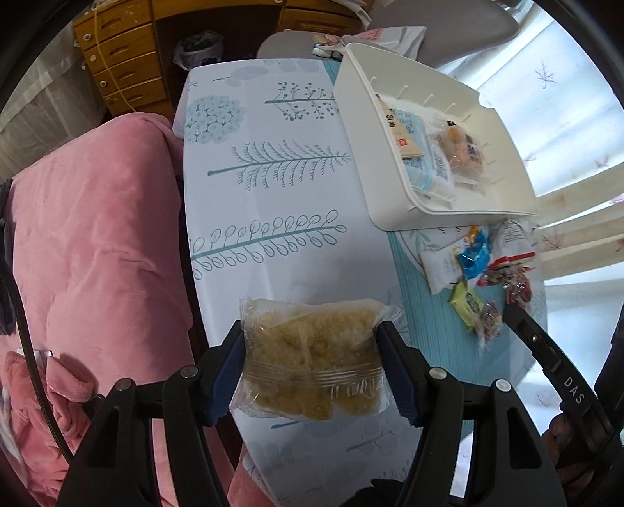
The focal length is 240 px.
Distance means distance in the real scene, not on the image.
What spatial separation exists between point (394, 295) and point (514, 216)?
0.706 ft

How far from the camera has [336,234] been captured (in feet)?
0.815

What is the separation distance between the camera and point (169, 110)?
0.888 metres

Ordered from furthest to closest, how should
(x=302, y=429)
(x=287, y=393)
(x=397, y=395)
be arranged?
(x=302, y=429), (x=287, y=393), (x=397, y=395)

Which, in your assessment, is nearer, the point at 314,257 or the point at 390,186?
the point at 390,186

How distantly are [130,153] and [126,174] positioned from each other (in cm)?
4.5

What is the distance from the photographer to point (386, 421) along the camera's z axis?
0.747ft

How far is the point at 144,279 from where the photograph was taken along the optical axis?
1.090 feet

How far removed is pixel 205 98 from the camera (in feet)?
0.781

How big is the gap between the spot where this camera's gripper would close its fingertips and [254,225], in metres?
0.134

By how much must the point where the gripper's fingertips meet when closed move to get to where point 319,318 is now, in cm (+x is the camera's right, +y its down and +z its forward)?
(0.5, -1.0, -2.1)

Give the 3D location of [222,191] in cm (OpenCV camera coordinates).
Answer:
(-9.1, -7.5, 22.7)

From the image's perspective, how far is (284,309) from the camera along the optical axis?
0.113 m

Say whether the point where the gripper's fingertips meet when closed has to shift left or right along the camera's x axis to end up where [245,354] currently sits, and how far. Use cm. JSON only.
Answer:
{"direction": "left", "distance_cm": 3.0}

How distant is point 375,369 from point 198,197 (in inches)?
8.68

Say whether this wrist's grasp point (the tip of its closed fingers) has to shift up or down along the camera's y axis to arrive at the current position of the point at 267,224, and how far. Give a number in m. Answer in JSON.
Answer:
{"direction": "up", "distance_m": 0.074}

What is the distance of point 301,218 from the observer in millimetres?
242

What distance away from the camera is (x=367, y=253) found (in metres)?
0.253

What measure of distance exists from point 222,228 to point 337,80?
9.69 inches

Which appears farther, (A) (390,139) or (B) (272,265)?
(B) (272,265)

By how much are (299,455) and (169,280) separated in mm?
372

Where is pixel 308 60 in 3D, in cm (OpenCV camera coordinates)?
(-0.3, -33.8, 29.1)

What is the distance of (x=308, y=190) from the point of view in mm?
249

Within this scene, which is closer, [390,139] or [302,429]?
[390,139]

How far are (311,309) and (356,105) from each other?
0.235m

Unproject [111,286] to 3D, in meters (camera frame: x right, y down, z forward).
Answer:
(-0.319, 0.035, 0.287)

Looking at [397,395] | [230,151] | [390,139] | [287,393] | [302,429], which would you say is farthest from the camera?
[230,151]
